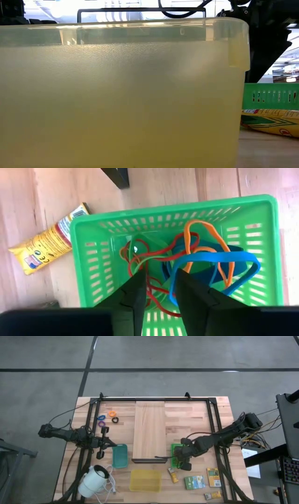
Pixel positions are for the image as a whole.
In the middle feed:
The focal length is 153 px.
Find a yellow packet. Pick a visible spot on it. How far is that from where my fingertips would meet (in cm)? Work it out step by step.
Where the fingertips would meet: pixel (164, 278), depth ≈ 10.9 cm
Yellow packet: pixel (44, 244), depth ≈ 15.2 cm
Ahead = object depth - fingertip depth = 15.2 - 10.9 = 4.3 cm
Right of the fingertips ≈ -11.7 cm
Down from the fingertips ≈ -2.6 cm
Distance = sqrt(ahead^2 + right^2 + down^2) = sqrt(4.3^2 + (-11.7)^2 + (-2.6)^2) = 12.7 cm
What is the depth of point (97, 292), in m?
0.137
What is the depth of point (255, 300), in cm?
13.4
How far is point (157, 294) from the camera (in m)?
0.165
